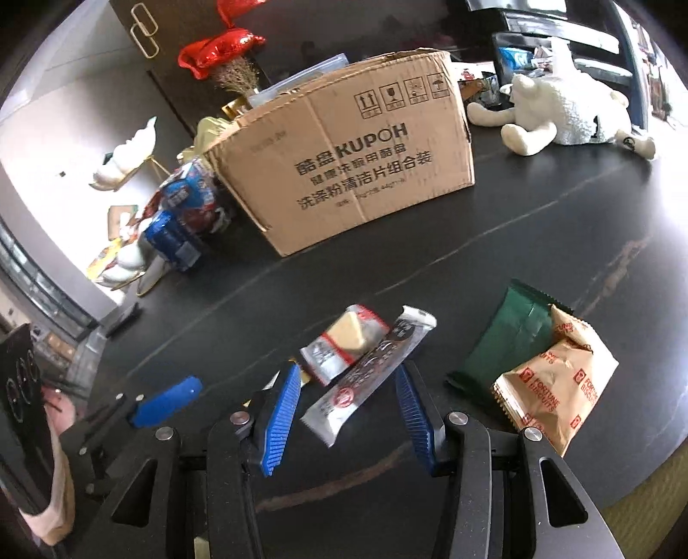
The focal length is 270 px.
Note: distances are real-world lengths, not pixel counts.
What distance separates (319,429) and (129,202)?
113.70 inches

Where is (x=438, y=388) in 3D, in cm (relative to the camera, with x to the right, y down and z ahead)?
(5.7, 5.8, 15.4)

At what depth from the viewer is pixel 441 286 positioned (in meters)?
0.20

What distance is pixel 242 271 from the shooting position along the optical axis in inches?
12.53

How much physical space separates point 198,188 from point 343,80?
1.046 ft

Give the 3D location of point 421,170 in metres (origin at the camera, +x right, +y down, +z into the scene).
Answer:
(0.071, -0.122, 0.230)

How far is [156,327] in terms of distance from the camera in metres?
0.34

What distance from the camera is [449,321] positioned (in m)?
0.18

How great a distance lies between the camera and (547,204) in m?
0.20

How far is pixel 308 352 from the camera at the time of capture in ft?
0.66

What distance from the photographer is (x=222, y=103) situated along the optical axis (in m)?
1.23

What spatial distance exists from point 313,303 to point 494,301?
6.03 inches

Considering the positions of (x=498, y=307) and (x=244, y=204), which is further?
(x=244, y=204)

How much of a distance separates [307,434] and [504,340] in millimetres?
146

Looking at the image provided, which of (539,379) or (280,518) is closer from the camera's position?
(539,379)

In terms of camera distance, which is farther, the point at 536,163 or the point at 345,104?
the point at 536,163

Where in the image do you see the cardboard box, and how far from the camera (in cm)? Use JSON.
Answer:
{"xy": [344, 172], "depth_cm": 22.4}

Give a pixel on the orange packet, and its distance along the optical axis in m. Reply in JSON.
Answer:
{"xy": [555, 387], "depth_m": 0.095}

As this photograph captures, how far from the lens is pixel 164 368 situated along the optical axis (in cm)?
27.5
